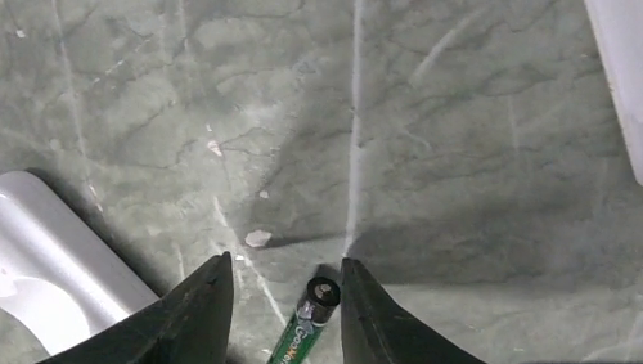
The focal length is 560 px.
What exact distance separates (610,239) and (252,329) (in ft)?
0.346

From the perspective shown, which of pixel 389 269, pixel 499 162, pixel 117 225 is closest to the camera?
pixel 499 162

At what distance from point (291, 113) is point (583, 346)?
3.71 inches

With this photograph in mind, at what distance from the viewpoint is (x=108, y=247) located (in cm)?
17.5

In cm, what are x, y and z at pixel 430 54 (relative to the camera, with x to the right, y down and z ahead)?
(2.2, -2.6, 11.5)

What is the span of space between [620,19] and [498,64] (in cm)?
2.2

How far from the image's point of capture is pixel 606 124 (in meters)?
0.112

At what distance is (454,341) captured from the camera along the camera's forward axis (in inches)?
6.04

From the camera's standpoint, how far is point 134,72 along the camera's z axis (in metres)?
0.138

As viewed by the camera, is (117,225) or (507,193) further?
(117,225)

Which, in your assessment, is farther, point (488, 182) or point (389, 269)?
point (389, 269)

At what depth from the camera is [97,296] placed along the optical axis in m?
0.164

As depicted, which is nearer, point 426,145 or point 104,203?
point 426,145

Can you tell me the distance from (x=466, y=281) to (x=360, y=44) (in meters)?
0.065

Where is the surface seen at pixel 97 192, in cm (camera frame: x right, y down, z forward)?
(-6.7, 0.3, 16.4)

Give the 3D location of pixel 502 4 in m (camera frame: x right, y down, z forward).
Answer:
(0.034, -0.033, 0.107)

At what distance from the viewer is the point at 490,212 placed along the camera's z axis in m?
0.130

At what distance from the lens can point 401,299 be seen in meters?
0.151

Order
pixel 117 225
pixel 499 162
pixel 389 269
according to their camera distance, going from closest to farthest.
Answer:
pixel 499 162 < pixel 389 269 < pixel 117 225

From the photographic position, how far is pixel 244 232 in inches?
6.10

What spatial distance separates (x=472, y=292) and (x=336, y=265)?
0.036 metres

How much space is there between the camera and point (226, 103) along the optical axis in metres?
0.135
